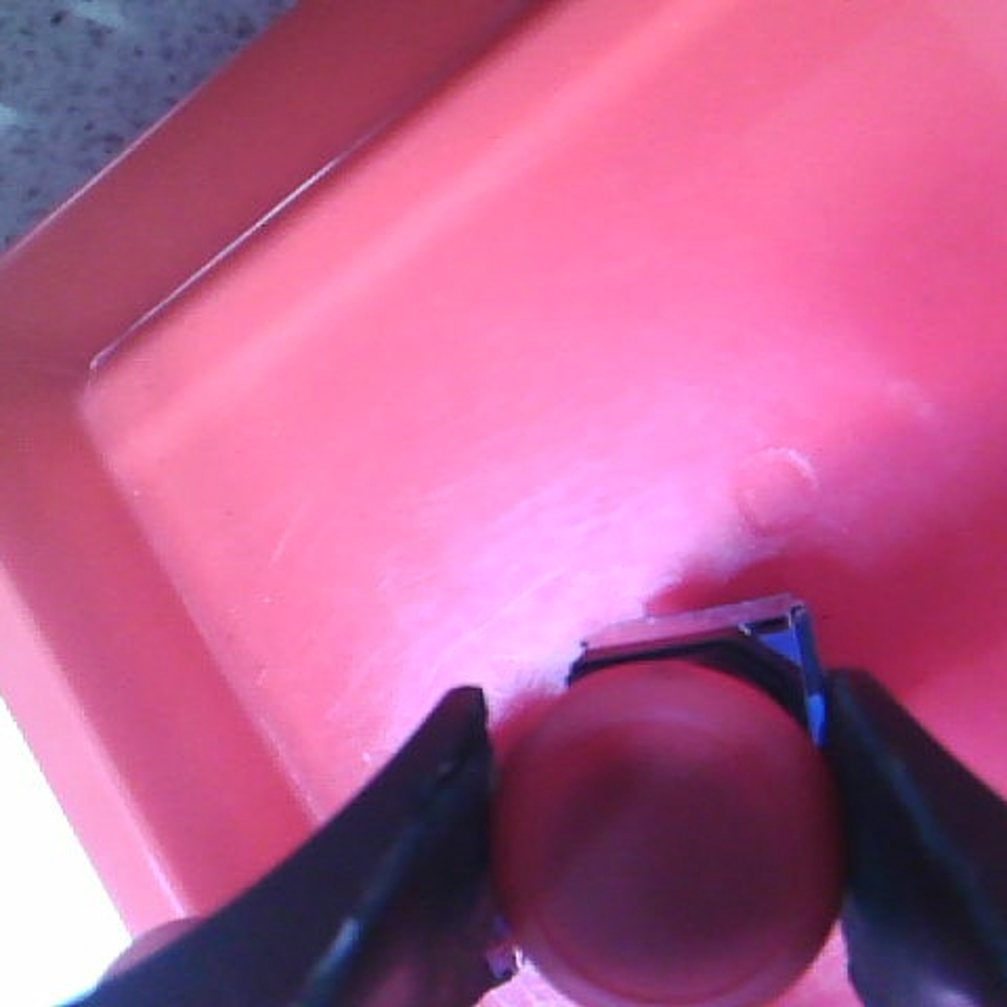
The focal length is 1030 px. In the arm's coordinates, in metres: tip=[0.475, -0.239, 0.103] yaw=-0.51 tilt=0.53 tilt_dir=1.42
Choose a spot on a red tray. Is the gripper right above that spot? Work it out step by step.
Red tray: pixel (909, 315)
Going straight down, the gripper lands at: (674, 762)
Offset right in the image ≈ 0.031 m
Offset up in the image ≈ 0.070 m
Image right, in the arm's axes = (cos(yaw), sin(yaw)) = (cos(-0.51), sin(-0.51)) = (0.873, -0.488)
Image up, in the arm's axes = (-sin(yaw), cos(yaw)) = (0.488, 0.873)
Move = offset right · image right + offset up · image up = 0.031 · (0.873, -0.488) + 0.070 · (0.488, 0.873) = (0.061, 0.046) m
Goal = tip + move = (0.475, -0.239) + (0.061, 0.046) = (0.536, -0.193) m
Length of the move = √(0.061² + 0.046²) = 0.076 m
Lined up (within 0.02 m)? 0.076 ≥ 0.02, so no
